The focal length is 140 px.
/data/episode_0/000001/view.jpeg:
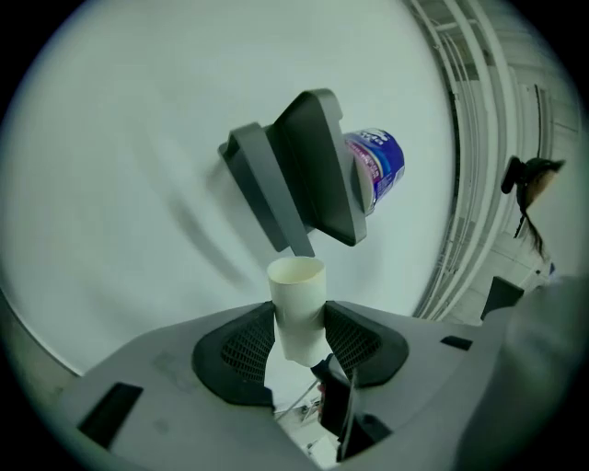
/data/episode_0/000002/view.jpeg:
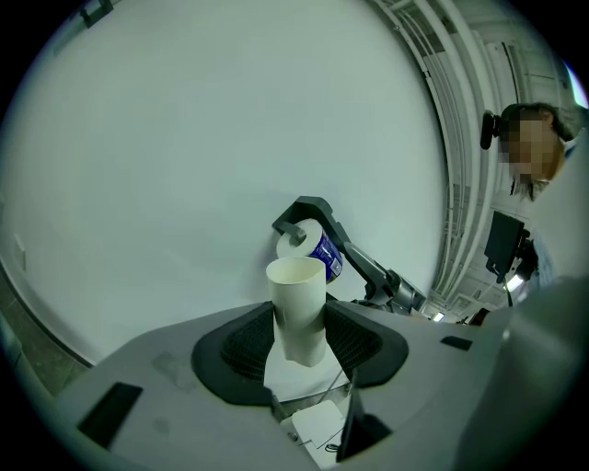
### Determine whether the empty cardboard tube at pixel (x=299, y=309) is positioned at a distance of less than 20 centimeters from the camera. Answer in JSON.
{"value": true}

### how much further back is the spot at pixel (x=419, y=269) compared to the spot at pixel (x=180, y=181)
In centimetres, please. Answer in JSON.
{"value_cm": 79.9}

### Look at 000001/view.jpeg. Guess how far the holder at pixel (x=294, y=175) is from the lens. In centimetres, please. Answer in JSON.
{"value_cm": 18.1}

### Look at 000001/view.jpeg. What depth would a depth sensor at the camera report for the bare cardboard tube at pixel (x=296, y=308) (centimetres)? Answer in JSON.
{"value_cm": 8.2}

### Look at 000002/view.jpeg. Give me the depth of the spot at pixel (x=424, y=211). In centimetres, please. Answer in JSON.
{"value_cm": 76.0}

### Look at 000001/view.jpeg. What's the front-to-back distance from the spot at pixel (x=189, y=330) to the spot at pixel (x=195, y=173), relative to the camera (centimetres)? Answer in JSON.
{"value_cm": 8.5}

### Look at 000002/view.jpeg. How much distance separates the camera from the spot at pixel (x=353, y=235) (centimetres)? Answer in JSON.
{"value_cm": 44.7}

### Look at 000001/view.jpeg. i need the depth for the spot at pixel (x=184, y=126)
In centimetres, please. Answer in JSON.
{"value_cm": 10.8}

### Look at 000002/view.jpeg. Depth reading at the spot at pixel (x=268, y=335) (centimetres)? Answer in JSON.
{"value_cm": 9.6}

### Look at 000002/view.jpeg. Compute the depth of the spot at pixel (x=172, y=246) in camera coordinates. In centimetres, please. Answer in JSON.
{"value_cm": 22.1}

